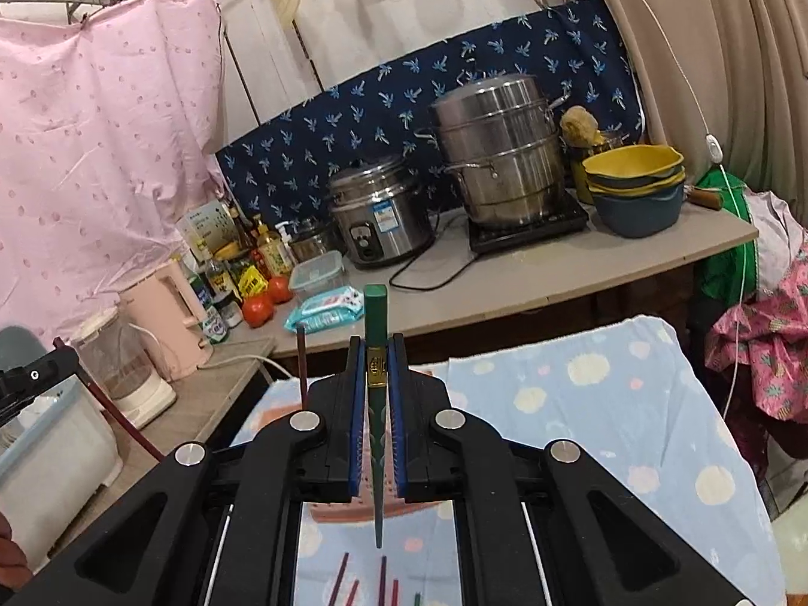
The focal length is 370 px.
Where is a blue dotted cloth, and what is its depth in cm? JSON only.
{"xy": [619, 390], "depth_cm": 37.1}
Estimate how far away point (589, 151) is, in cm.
79.6
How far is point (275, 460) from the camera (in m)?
0.064
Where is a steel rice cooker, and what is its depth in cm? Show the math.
Location: (376, 203)
Endpoints: (366, 163), (393, 261)
Apparent size = √((393 − 366)² + (261 − 163)²) = 102 px
True size ≈ 26.1 cm
Distance from the camera = focal length × true size / apparent size = 370 × 26.1 / 102 = 94.7 cm
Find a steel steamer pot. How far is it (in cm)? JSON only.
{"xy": [496, 133], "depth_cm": 70.3}
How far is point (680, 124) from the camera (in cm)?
74.3
